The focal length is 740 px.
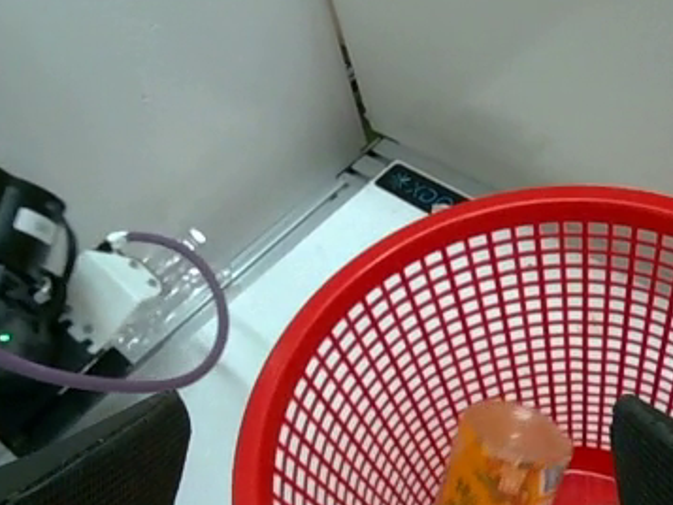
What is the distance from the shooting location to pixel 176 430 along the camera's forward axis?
147mm

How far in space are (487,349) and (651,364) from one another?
9.6 centimetres

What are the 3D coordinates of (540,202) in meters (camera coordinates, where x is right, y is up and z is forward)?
(0.097, 0.024, 0.348)

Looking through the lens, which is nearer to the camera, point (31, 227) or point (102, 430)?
point (102, 430)

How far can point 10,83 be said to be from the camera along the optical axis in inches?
21.75

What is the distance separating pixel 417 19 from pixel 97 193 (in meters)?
0.29

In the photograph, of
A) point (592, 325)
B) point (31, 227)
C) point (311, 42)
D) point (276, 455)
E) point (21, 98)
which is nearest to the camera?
point (276, 455)

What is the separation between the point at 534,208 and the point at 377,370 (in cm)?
11.2

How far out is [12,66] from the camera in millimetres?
548

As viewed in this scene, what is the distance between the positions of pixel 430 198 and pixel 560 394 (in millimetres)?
281

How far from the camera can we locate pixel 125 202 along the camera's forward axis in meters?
0.65

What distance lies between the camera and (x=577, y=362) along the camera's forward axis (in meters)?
0.42

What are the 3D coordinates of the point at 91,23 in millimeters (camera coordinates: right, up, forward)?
(-173, 162, 571)

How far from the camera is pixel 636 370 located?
401mm

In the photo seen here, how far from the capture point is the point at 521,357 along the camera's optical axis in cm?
42.3

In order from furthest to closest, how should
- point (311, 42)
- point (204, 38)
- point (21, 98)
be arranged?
point (311, 42) > point (204, 38) > point (21, 98)

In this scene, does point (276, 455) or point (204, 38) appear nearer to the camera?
point (276, 455)

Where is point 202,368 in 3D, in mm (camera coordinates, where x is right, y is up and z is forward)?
(-106, -94, 604)

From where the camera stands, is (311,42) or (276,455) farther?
(311,42)

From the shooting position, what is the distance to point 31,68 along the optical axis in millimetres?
556

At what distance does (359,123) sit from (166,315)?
28.4 cm

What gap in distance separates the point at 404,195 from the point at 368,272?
347 millimetres

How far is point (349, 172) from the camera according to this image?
29.75 inches
